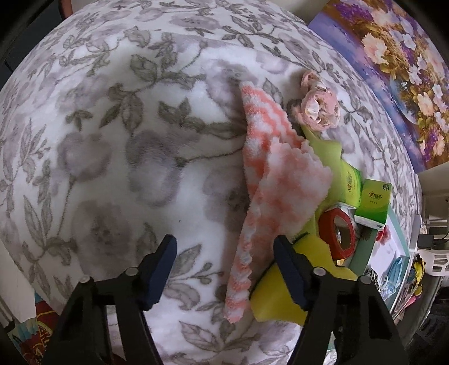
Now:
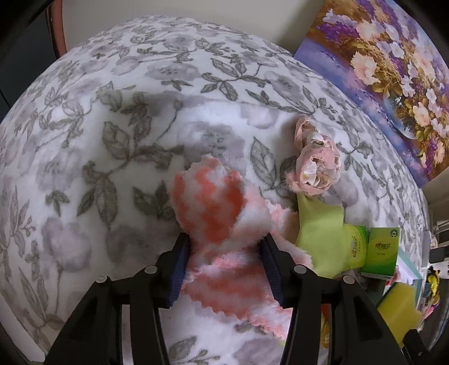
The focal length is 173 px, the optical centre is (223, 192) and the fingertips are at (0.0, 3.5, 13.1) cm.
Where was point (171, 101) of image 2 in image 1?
[196, 41]
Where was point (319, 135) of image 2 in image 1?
[322, 84]
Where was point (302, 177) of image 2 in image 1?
[306, 112]
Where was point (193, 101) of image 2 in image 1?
[216, 43]
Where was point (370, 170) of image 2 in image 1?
[368, 132]
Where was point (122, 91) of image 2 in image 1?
[151, 31]
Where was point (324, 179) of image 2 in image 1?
[324, 120]
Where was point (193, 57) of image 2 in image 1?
[214, 12]
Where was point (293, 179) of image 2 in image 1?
[299, 111]
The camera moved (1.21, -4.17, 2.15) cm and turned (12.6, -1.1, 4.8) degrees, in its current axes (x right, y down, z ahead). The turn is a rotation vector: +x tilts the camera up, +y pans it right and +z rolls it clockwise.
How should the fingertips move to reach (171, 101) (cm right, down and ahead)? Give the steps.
Same point in image 1: (196, 41)
Lens distortion: too large to triangulate
Depth by eye ≈ 14.6 cm
Right of the camera ≈ -5.2 cm
Down from the camera ≈ -9.0 cm
From the fingertips = (right, down, depth) - fingertips = (-5.2, -9.0, 14.6) - (0.0, 3.5, 13.1) = (-5.2, -12.5, 1.5) cm
If I closed now, would that point be between the fingertips? no
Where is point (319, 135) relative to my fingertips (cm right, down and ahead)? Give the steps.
Same point in image 1: (322, 84)
Lens distortion: too large to triangulate
Depth by eye ≈ 14.6 cm
Right of the camera ≈ 9.5 cm
Down from the camera ≈ -5.7 cm
From the fingertips = (right, down, depth) - fingertips = (9.5, -5.7, 14.6) - (0.0, 3.5, 13.1) = (9.5, -9.2, 1.5) cm
If I closed now, would that point be between the fingertips? no
